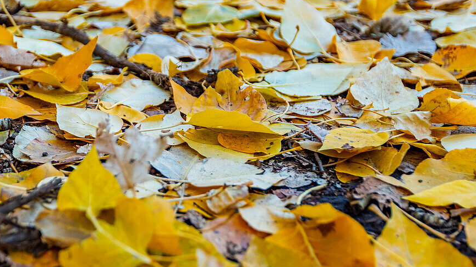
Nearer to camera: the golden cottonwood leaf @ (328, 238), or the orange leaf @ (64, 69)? The golden cottonwood leaf is the nearer one.
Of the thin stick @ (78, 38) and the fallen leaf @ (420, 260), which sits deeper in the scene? It's the thin stick.
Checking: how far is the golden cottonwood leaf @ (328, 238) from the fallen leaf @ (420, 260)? Around 5.4 centimeters, point to point.
